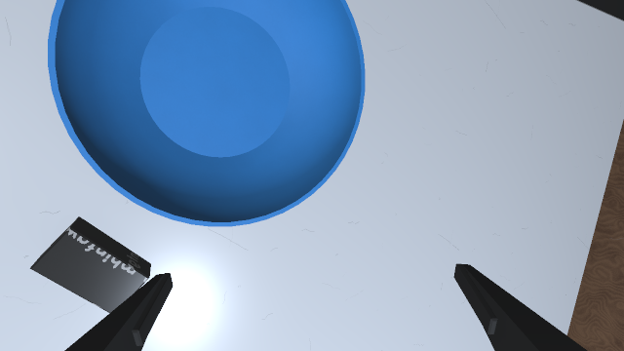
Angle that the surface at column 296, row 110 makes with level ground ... 36 degrees
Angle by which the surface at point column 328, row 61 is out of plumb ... 38 degrees
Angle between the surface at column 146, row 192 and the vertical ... 18 degrees
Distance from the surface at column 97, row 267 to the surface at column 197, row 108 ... 4 inches
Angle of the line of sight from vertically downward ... 24 degrees
